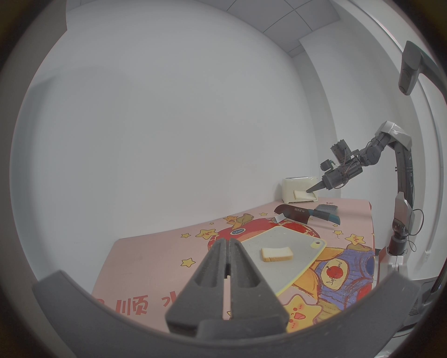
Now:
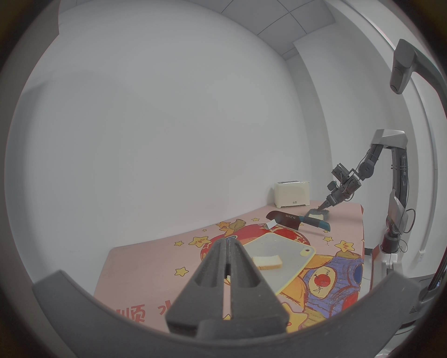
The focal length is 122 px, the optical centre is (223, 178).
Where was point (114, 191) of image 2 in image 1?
[121, 182]
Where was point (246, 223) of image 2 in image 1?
[253, 217]
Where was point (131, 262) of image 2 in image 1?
[136, 253]
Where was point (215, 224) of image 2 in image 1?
[222, 218]
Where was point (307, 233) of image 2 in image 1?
[316, 227]
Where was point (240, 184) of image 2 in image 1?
[248, 179]
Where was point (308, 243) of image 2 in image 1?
[318, 236]
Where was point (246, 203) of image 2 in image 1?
[253, 198]
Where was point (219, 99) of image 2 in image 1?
[226, 94]
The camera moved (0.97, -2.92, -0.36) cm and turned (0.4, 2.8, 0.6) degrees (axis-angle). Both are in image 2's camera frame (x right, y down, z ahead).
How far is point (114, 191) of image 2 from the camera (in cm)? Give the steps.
Match in image 1: (121, 182)
Lens distortion: too large to triangulate
Depth ≈ 35.7 cm
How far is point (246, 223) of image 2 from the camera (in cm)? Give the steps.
Match in image 1: (253, 217)
Lens distortion: small
Without the rotation = (253, 217) rotated by (-0.4, -2.8, -0.6) degrees = (247, 217)
Disparity in y = 217 - 223 = -6 px, too small to triangulate
Depth ≈ 56.0 cm
